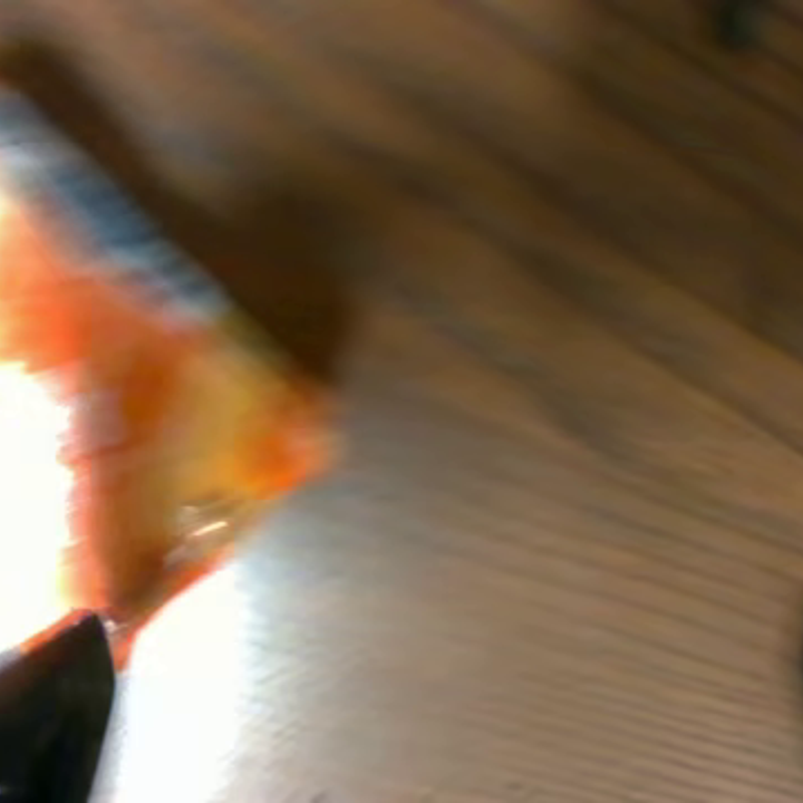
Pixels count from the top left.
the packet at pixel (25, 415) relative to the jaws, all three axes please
Left: 53 millimeters, up: 31 millimeters and forward: 10 millimeters
